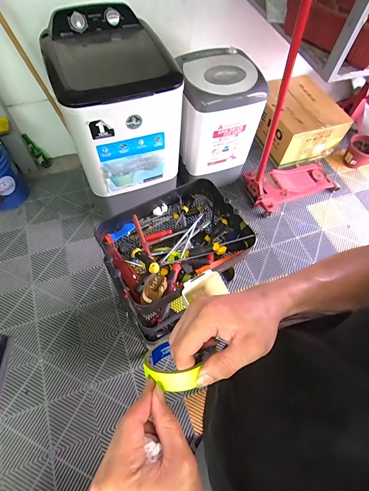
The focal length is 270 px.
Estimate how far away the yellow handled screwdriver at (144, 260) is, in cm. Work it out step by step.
Edge pixels: (132, 250), (158, 272)
True size parallel to the image plane ≈ 9.6 cm
Size in pixels = sqrt((158 - 132)^2 + (272 - 250)^2) = 34 px
Distance from the camera = focal length * true size / size in pixels = 270 * 9.6 / 34 = 76.2 cm
